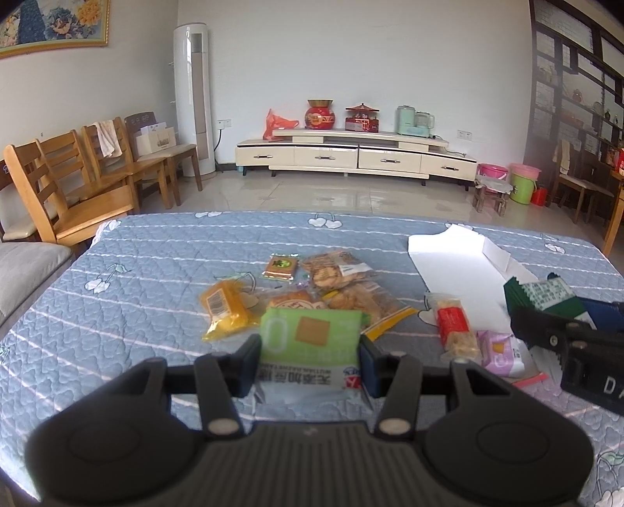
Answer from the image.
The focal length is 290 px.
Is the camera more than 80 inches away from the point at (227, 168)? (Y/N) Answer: Y
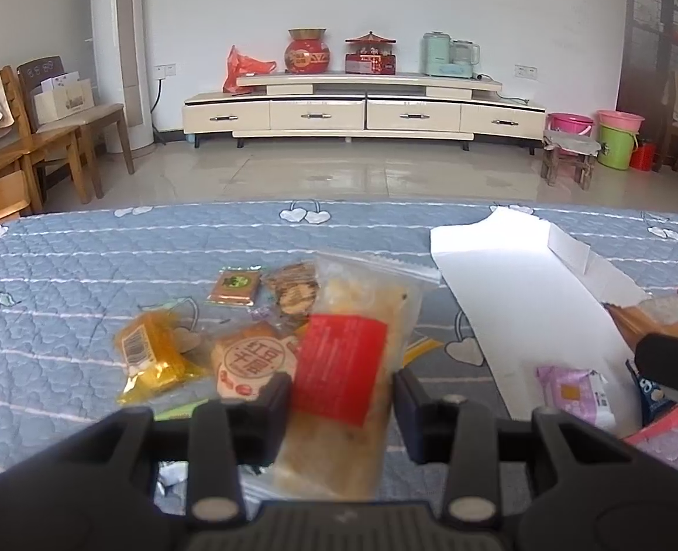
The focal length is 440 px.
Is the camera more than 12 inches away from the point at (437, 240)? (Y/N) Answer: Y
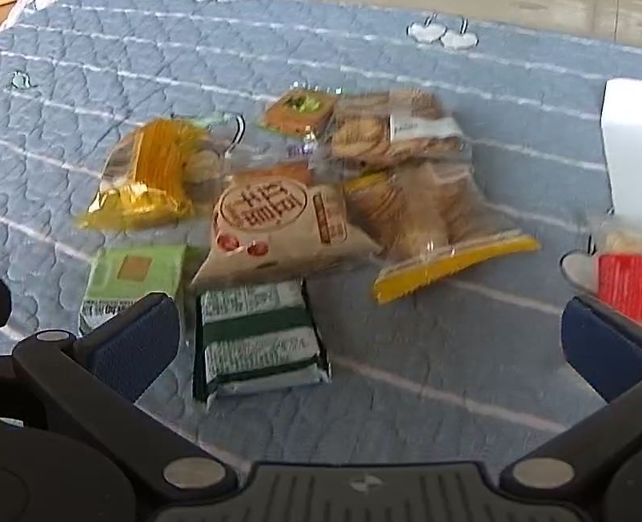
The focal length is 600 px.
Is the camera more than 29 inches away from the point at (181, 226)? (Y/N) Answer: N
